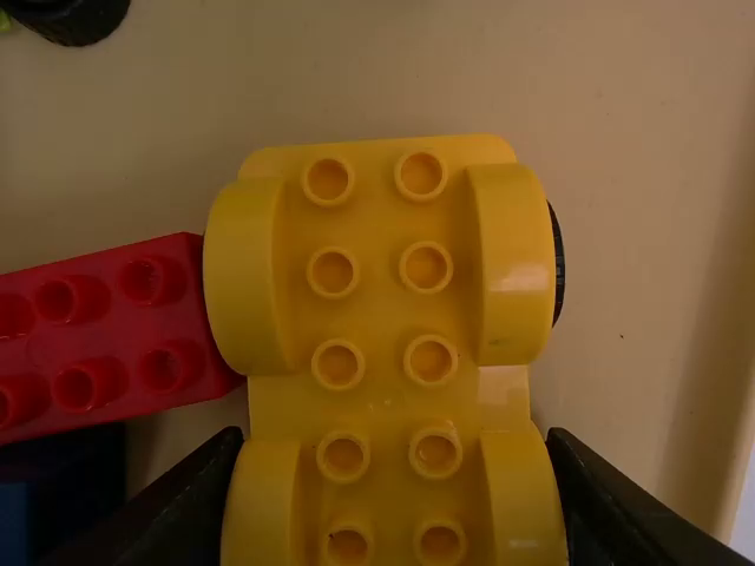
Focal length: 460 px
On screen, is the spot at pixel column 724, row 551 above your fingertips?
No.

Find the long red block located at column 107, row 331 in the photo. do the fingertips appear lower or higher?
Lower.

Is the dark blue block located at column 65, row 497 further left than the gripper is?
Yes.

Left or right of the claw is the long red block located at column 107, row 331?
Left.

